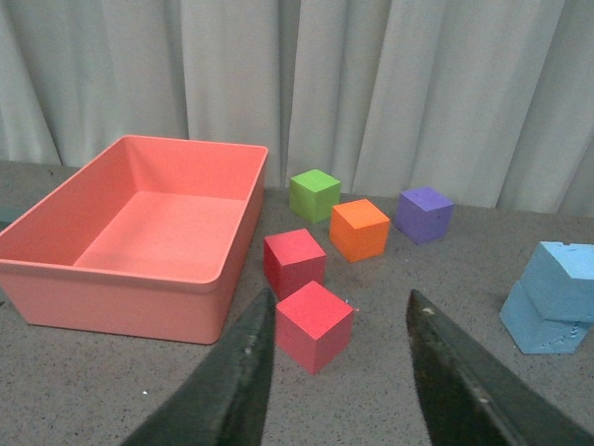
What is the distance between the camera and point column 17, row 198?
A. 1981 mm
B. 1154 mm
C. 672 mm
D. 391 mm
C.
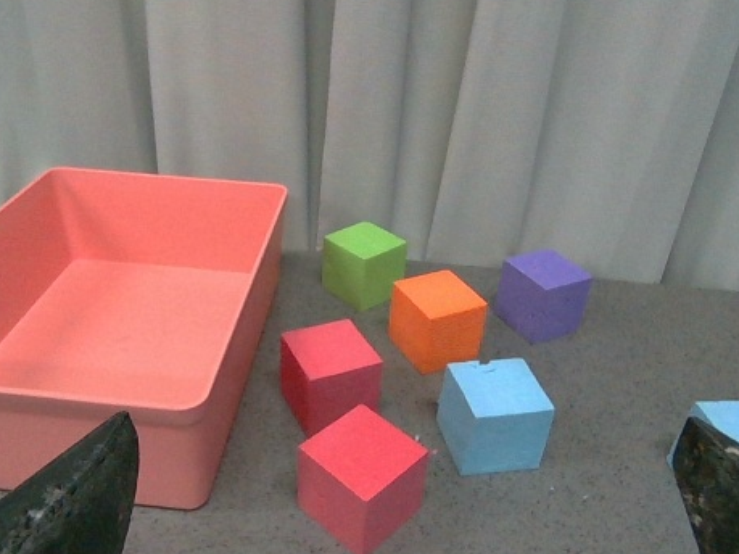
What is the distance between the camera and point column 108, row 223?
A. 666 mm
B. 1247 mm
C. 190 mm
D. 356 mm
A.
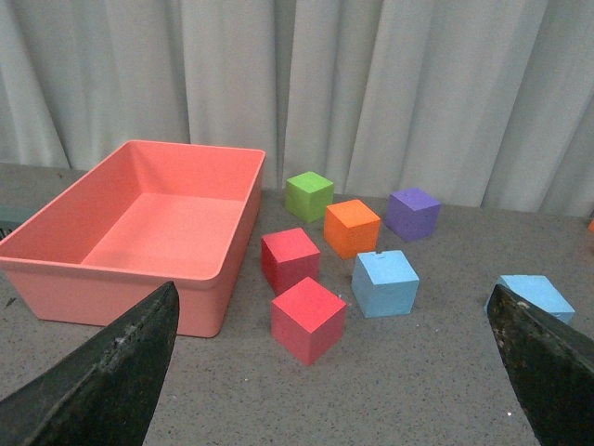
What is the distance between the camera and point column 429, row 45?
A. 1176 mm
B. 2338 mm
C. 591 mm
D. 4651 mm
C.
